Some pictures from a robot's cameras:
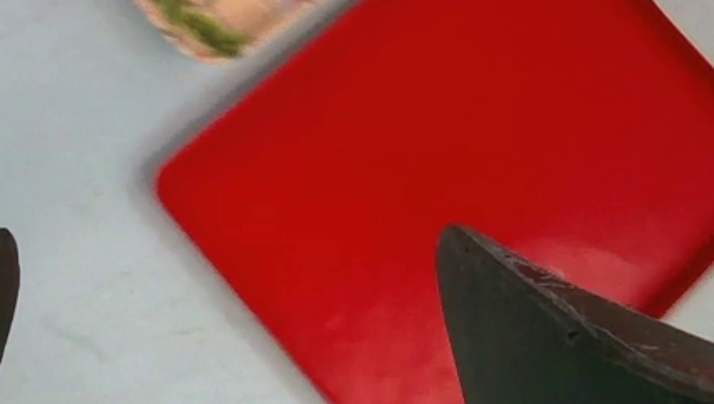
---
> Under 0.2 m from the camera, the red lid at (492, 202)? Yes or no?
no
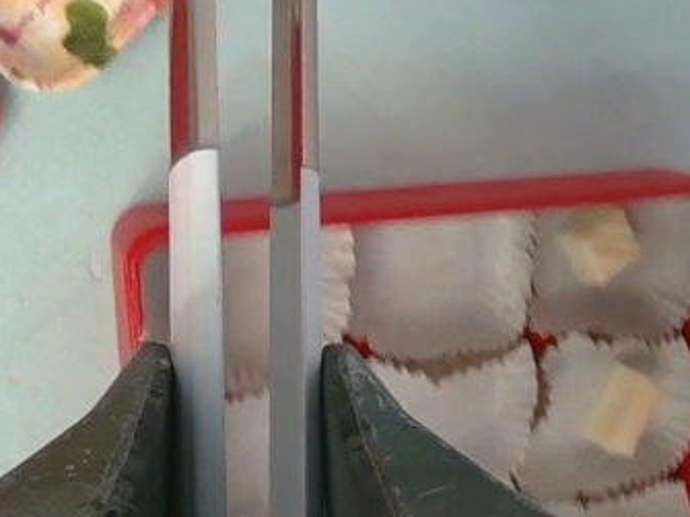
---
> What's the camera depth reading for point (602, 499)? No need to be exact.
0.40 m
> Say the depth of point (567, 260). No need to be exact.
0.38 m
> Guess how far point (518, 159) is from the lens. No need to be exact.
0.38 m
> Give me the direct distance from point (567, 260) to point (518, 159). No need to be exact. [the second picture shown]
0.05 m
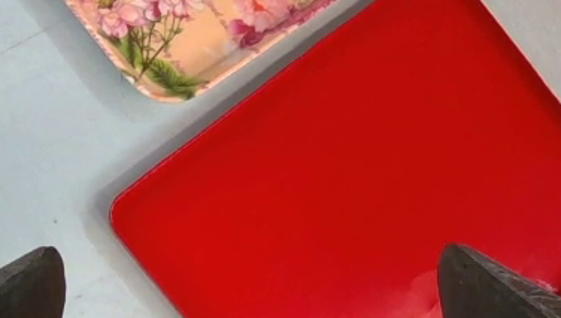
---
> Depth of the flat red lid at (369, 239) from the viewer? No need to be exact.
0.34 m
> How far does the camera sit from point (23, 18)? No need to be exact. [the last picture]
0.32 m
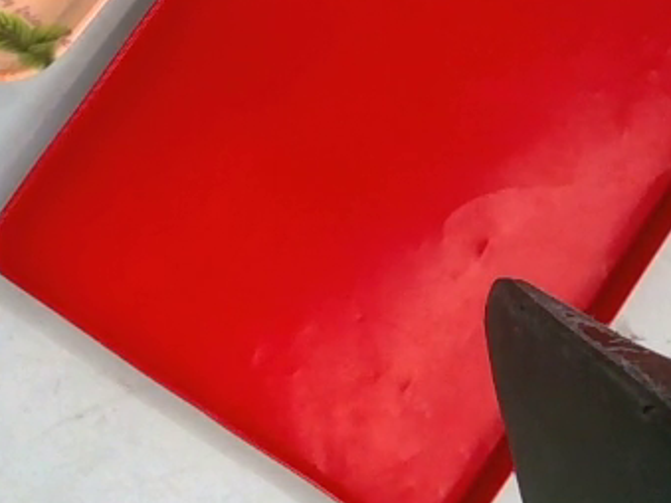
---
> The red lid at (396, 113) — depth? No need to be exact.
0.31 m
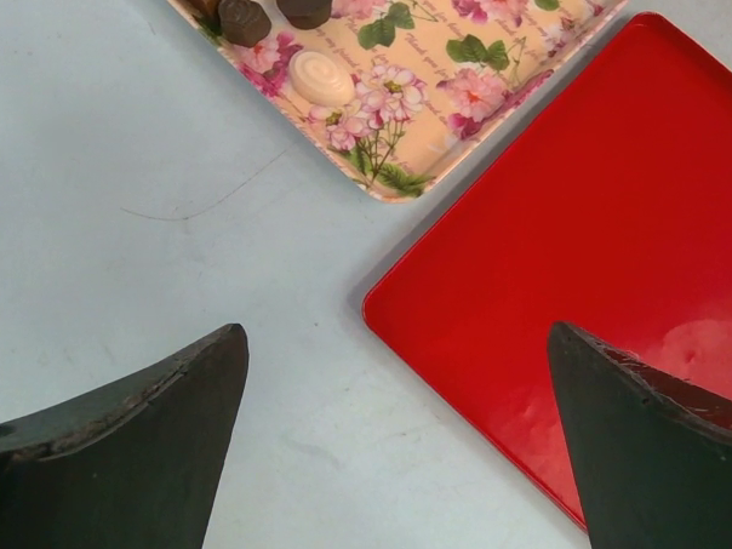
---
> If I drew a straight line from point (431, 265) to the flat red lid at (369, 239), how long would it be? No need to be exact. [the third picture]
0.04 m
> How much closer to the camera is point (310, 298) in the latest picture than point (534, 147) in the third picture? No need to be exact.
0.10 m
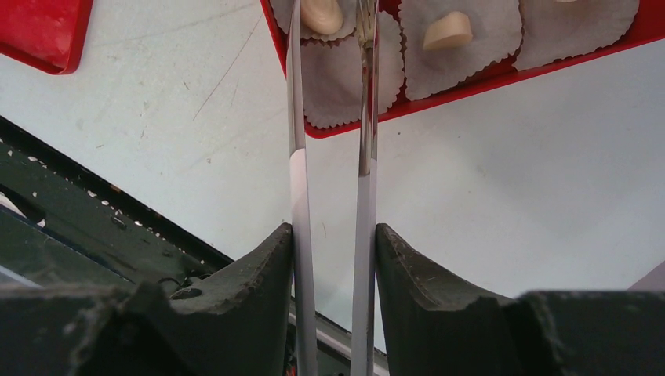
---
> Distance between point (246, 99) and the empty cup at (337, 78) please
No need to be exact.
0.08 m
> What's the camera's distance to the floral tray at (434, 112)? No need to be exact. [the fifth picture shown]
0.29 m
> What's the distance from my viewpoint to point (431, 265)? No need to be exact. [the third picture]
0.35 m
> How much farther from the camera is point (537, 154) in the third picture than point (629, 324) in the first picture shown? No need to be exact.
0.28 m
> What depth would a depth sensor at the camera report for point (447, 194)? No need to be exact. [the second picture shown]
0.34 m
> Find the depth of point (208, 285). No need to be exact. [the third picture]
0.31 m
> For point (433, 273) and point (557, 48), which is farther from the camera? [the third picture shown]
point (557, 48)
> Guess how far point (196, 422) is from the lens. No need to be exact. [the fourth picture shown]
0.31 m
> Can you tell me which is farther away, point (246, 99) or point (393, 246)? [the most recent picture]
point (246, 99)
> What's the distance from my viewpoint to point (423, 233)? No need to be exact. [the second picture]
0.35 m
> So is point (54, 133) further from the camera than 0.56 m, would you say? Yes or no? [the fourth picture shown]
no
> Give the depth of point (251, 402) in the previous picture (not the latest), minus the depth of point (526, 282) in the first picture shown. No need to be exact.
0.16 m
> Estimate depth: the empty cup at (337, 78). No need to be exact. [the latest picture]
0.26 m
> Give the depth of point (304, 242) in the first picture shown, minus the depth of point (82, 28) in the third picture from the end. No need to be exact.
0.05 m
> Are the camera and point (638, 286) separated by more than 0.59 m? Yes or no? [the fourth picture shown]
no
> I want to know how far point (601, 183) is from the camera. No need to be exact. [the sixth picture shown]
0.30 m
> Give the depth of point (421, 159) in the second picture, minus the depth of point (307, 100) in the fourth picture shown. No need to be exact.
0.06 m
